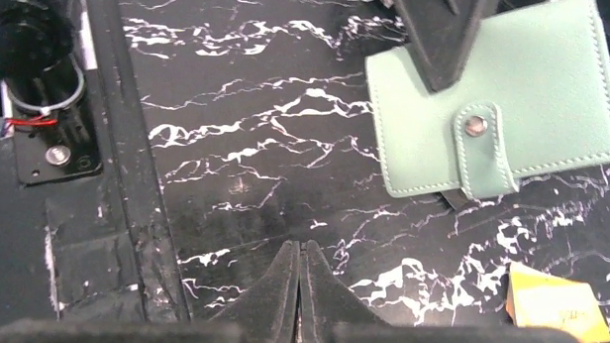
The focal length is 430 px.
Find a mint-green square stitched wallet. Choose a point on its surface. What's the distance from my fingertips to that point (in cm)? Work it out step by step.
Where the fingertips would meet: pixel (299, 248), depth ≈ 14.9 cm
Mint-green square stitched wallet: pixel (527, 119), depth ≈ 18.8 cm
Forward = object depth - fingertip depth = 18.8 - 14.9 = 3.9 cm
Right of the fingertips ≈ 10.0 cm
Down from the fingertips ≈ -5.1 cm
Distance = sqrt(forward^2 + right^2 + down^2) = sqrt(3.9^2 + 10.0^2 + (-5.1)^2) = 11.9 cm
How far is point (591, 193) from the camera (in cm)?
49.0
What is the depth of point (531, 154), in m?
0.186
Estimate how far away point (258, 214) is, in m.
0.404
